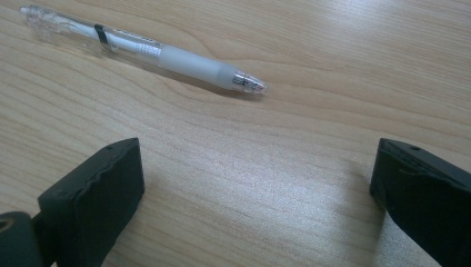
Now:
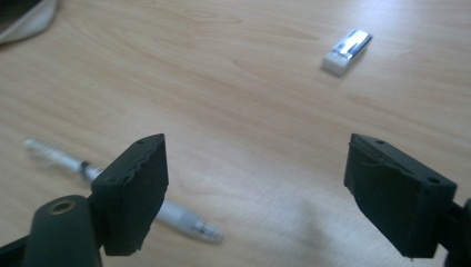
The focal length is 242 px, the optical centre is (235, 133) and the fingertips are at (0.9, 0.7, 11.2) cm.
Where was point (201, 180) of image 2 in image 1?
[234, 47]
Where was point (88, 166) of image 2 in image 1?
[103, 29]
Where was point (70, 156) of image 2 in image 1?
[79, 20]
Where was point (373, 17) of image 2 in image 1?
out of view
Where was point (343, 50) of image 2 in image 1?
out of view
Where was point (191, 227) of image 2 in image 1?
[232, 81]
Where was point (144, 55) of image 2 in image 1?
out of view
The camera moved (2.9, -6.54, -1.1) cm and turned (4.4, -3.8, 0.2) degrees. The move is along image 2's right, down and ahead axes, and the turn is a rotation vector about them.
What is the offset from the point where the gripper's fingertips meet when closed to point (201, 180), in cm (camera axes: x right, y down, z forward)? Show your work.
In image 1: (234, 47)
Lens distortion: small
With the camera's turn undone = (234, 47) rotated by (-4.4, 3.8, -0.2) degrees = (250, 67)
Disparity in y = 67 - 180 = -113 px
Pixels from centre = 67 - 133 = -66 px
Depth = (focal length × move down - pixels from centre × move ahead) / disparity = (242 × (-6.54) - (-66) × (-1.1)) / (-113) = (-1582.68 - 72.6) / (-113) = -1655.28 / (-113) = 14.6 cm
Right of the camera = (x - centre x) × depth / focal length = (201 - 235) × 14.6 / 242 = -2.1 cm
Down from the camera = (y - centre y) × depth / focal length = (180 - 133) × 14.6 / 242 = 2.8 cm
Offset = (right, down, depth) - fingertips = (-2.1, 2.8, 14.6) - (0.9, 0.7, 11.2) = (-3.0, 2.1, 3.4) cm
Would the fingertips close on that exact spot? no
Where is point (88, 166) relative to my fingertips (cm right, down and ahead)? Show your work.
In image 1: (103, 29)
Lens distortion: small
With the camera's turn undone = (103, 29) rotated by (-4.4, 3.8, -0.2) degrees = (126, 54)
Disparity in y = 54 - 166 = -112 px
Pixels from centre = 54 - 133 = -79 px
Depth = (focal length × move down - pixels from centre × move ahead) / disparity = (242 × (-6.54) - (-79) × (-1.1)) / (-112) = (-1582.68 - 86.9) / (-112) = -1669.58 / (-112) = 14.9 cm
Right of the camera = (x - centre x) × depth / focal length = (88 - 235) × 14.9 / 242 = -9.1 cm
Down from the camera = (y - centre y) × depth / focal length = (166 - 133) × 14.9 / 242 = 2.0 cm
Offset = (right, down, depth) - fingertips = (-9.1, 2.0, 14.9) - (0.9, 0.7, 11.2) = (-10.0, 1.3, 3.7) cm
Would the fingertips close on that exact spot? no
